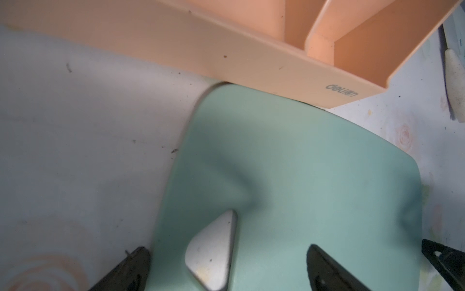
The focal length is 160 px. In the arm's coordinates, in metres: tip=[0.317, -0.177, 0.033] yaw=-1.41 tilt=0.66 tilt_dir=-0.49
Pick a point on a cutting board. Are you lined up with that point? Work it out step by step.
Cutting board: at (313, 181)
Going straight down, the gripper lands at: (217, 230)
Gap right in the picture: about 0.092 m
Gap up in the picture: about 0.026 m
Picture right, in the arm's axes = (cos(yaw), sin(yaw)) = (cos(-1.41), sin(-1.41)) = (0.160, -0.987)
Picture up, in the arm's axes = (-sin(yaw), cos(yaw)) = (0.987, 0.160)
Move = gap right * picture right + gap up * picture up = 0.092 * (0.160, -0.987) + 0.026 * (0.987, 0.160) = (0.040, -0.087) m
Target = tip + move = (0.317, -0.177) + (0.040, -0.087) = (0.357, -0.264) m
Distance to move = sqrt(0.040^2 + (-0.087)^2) = 0.096 m
Lined up (within 0.02 m)? 0.096 >= 0.02, so no
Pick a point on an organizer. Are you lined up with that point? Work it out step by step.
Organizer: at (322, 52)
Going straight down, the gripper lands at: (217, 230)
Gap right in the picture: about 0.097 m
Gap up in the picture: about 0.135 m
Picture right, in the arm's axes = (cos(yaw), sin(yaw)) = (cos(-1.41), sin(-1.41)) = (0.160, -0.987)
Picture up, in the arm's axes = (-sin(yaw), cos(yaw)) = (0.987, 0.160)
Move = gap right * picture right + gap up * picture up = 0.097 * (0.160, -0.987) + 0.135 * (0.987, 0.160) = (0.149, -0.074) m
Target = tip + move = (0.317, -0.177) + (0.149, -0.074) = (0.466, -0.251) m
Distance to move = sqrt(0.149^2 + (-0.074)^2) = 0.166 m
Lined up (within 0.02 m)? 0.166 >= 0.02, so no
